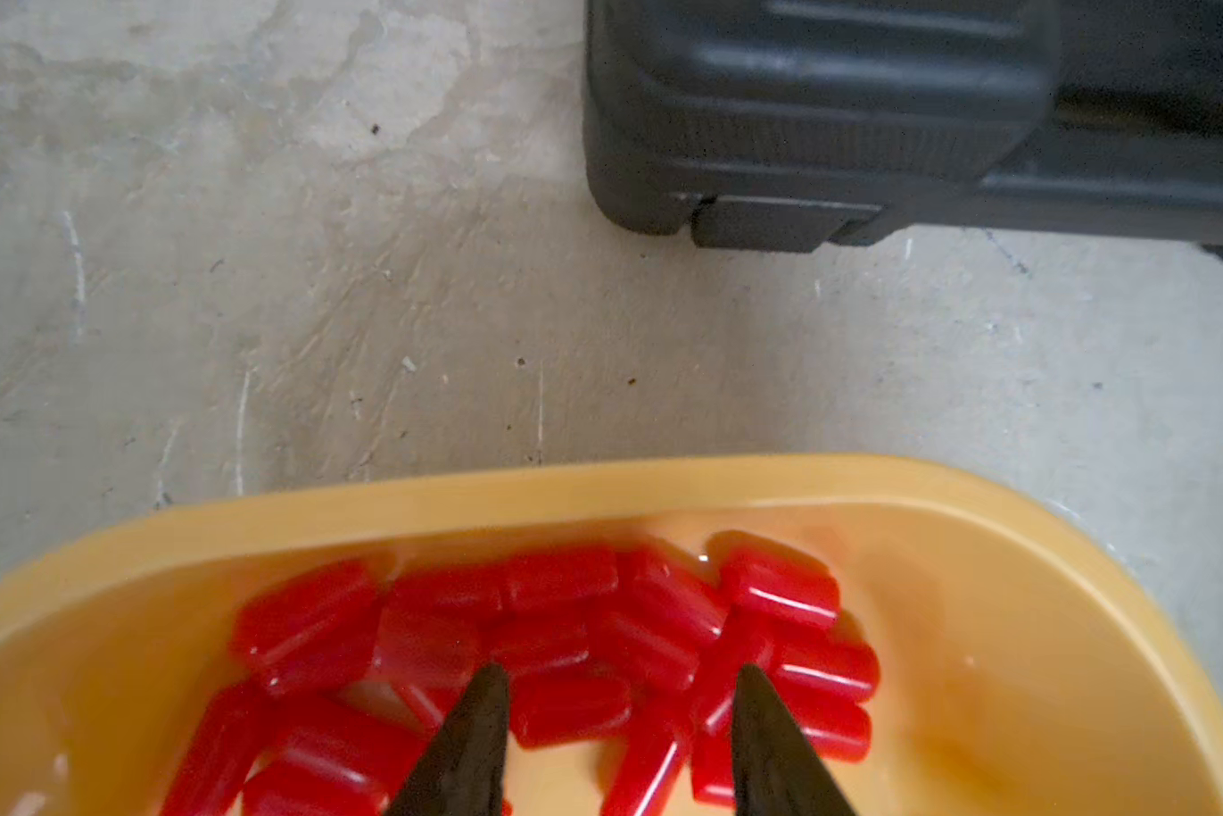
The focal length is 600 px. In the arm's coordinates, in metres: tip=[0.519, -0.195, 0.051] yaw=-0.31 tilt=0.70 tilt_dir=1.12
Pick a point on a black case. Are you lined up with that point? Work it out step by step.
Black case: pixel (1133, 37)
Going straight down, the gripper lands at: (614, 677)
Offset right in the image: about 0.108 m
Offset up in the image: about 0.120 m
Image right, in the arm's axes = (cos(yaw), sin(yaw)) = (cos(-0.31), sin(-0.31)) = (0.952, -0.305)
Image up, in the arm's axes = (-sin(yaw), cos(yaw)) = (0.305, 0.952)
Move = offset right * image right + offset up * image up = 0.108 * (0.952, -0.305) + 0.120 * (0.305, 0.952) = (0.139, 0.081) m
Goal = tip + move = (0.519, -0.195) + (0.139, 0.081) = (0.658, -0.114) m
Length of the move = sqrt(0.139^2 + 0.081^2) = 0.161 m
Lined up (within 0.02 m)? 0.161 >= 0.02, so no
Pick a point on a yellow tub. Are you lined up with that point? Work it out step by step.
Yellow tub: pixel (1055, 778)
Going straight down, the gripper lands at: (614, 677)
Offset right in the image: about 0.064 m
Offset up in the image: about -0.009 m
Image right, in the arm's axes = (cos(yaw), sin(yaw)) = (cos(-0.31), sin(-0.31)) = (0.952, -0.305)
Image up, in the arm's axes = (-sin(yaw), cos(yaw)) = (0.305, 0.952)
Move = offset right * image right + offset up * image up = 0.064 * (0.952, -0.305) + (-0.009) * (0.305, 0.952) = (0.058, -0.028) m
Goal = tip + move = (0.519, -0.195) + (0.058, -0.028) = (0.577, -0.223) m
Length of the move = sqrt(0.058^2 + (-0.028)^2) = 0.064 m
Lined up (within 0.02 m)? 0.064 >= 0.02, so no
